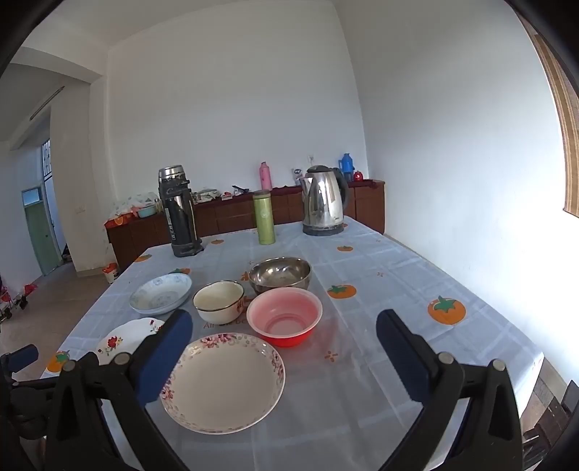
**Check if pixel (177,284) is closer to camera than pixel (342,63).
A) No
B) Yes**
B

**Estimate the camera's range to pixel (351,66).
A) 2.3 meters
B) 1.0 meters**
A

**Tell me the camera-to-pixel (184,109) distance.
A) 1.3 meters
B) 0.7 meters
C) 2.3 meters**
C

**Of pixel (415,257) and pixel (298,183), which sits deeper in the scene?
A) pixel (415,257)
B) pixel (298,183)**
B

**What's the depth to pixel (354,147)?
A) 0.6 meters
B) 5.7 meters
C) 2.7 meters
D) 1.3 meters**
C

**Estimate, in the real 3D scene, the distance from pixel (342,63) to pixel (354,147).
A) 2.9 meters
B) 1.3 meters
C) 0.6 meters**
B

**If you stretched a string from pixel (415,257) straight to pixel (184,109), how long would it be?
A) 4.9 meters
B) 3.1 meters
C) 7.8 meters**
B

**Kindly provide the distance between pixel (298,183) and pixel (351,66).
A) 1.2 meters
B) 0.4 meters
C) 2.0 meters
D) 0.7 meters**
C

